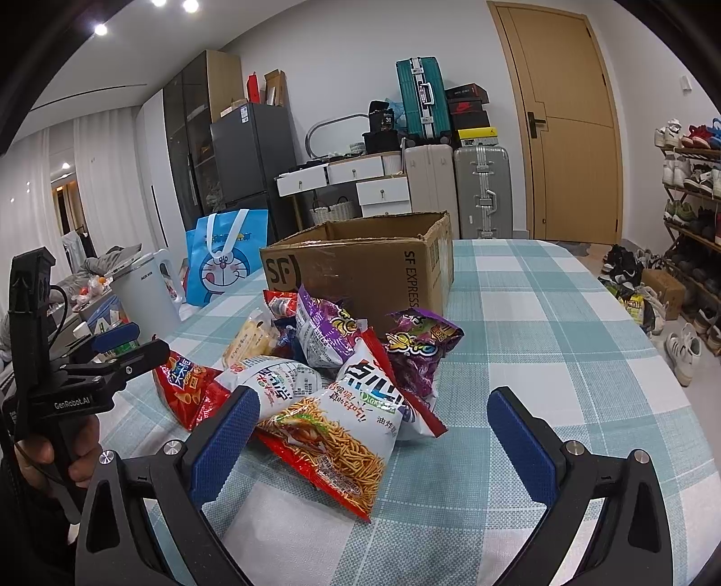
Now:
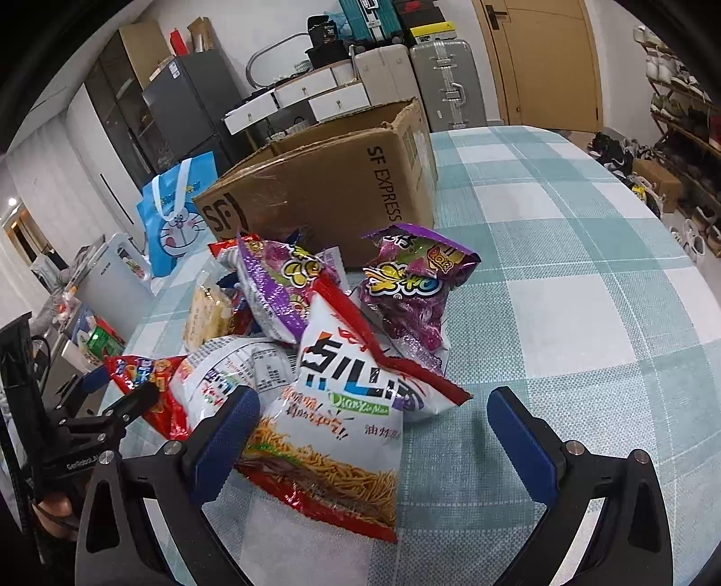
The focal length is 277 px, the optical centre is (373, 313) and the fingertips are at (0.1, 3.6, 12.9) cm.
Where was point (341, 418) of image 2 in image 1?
[364, 408]
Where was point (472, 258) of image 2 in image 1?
[459, 332]
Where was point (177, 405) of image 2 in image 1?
[222, 391]
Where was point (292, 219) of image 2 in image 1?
[338, 290]
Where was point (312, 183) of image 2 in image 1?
[363, 267]
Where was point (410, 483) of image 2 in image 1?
[391, 486]
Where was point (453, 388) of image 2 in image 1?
[436, 422]
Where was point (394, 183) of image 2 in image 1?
[418, 279]
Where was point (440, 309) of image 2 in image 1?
[434, 367]
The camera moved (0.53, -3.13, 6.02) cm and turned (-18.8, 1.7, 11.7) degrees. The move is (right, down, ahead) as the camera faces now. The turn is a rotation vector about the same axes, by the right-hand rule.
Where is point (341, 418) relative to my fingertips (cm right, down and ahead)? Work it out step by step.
Same point in image 1: (364, 408)
Lens distortion: small
Corrected for the turn = (364, 408) rotated by (18.8, -1.7, -11.7) degrees = (366, 315)
Disparity in y = 315 − 418 = -103 px
Pixels from centre = 315 − 313 = 2 px
Depth = (focal length × move down − pixels from centre × move ahead) / disparity = (277 × (-3.13) − 2 × 6.02) / (-103) = (-867.01 − 12.04) / (-103) = -879.05 / (-103) = 8.5 cm
Right of the camera ≈ -1.0 cm
Down from the camera ≈ 3.4 cm
From the fingertips = (right, down, depth) − fingertips = (-1.0, 3.4, 8.5) − (0.1, 3.6, 12.9) = (-1.1, -0.2, -4.4) cm
Would the fingertips close on that exact spot? maybe
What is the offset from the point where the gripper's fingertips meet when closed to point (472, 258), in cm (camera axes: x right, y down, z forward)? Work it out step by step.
Same point in image 1: (459, 332)
Lens distortion: too large to triangulate
Depth by eye ≈ 11.3 cm
Right of the camera ≈ 4.3 cm
Down from the camera ≈ -2.4 cm
From the fingertips = (right, down, depth) − fingertips = (4.3, -2.4, 11.3) − (0.1, 3.6, 12.9) = (4.2, -6.0, -1.6) cm
Would the fingertips close on that exact spot? no
